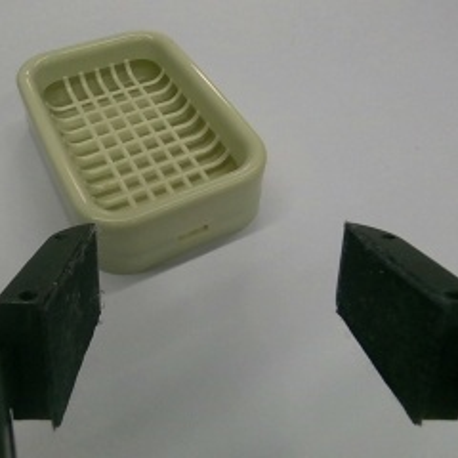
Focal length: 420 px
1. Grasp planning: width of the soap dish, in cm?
Roughly 8.4 cm
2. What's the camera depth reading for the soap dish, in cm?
Roughly 19.1 cm
